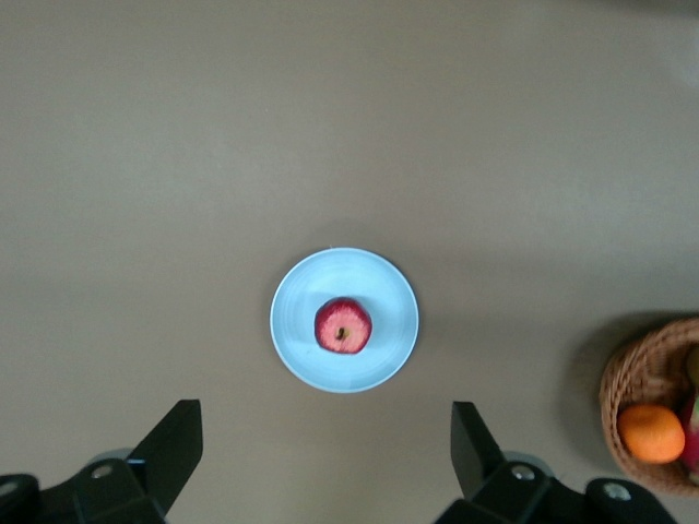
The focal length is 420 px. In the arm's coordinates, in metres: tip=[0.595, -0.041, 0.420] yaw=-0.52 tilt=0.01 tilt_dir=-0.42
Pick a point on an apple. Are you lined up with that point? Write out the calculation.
Apple: pixel (343, 322)
Spot straight below the gripper: (343, 285)
Error right in the picture ~ 0.000 m
Error up in the picture ~ -0.034 m
Picture right, in the arm's axes = (cos(yaw), sin(yaw)) = (cos(-0.52), sin(-0.52)) = (0.868, -0.497)
Picture up, in the arm's axes = (-sin(yaw), cos(yaw)) = (0.497, 0.868)
Move = error right * picture right + error up * picture up = 0.000 * (0.868, -0.497) + (-0.034) * (0.497, 0.868) = (-0.017, -0.030) m
New position = tip + move = (0.595, -0.041) + (-0.017, -0.030) = (0.578, -0.071) m
Distance to move = sqrt((-0.017)**2 + (-0.030)**2) = 0.034 m
Lined up (within 0.02 m)? 0.034 >= 0.02, so no
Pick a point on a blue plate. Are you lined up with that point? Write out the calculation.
Blue plate: pixel (339, 272)
Spot straight below the gripper: (343, 285)
Error right in the picture ~ -0.005 m
Error up in the picture ~ 0.018 m
Picture right, in the arm's axes = (cos(yaw), sin(yaw)) = (cos(-0.52), sin(-0.52)) = (0.868, -0.497)
Picture up, in the arm's axes = (-sin(yaw), cos(yaw)) = (0.497, 0.868)
Move = error right * picture right + error up * picture up = -0.005 * (0.868, -0.497) + 0.018 * (0.497, 0.868) = (0.005, 0.018) m
New position = tip + move = (0.595, -0.041) + (0.005, 0.018) = (0.600, -0.023) m
Distance to move = sqrt(0.005**2 + 0.018**2) = 0.019 m
Lined up (within 0.02 m)? 0.019 < 0.02, so yes
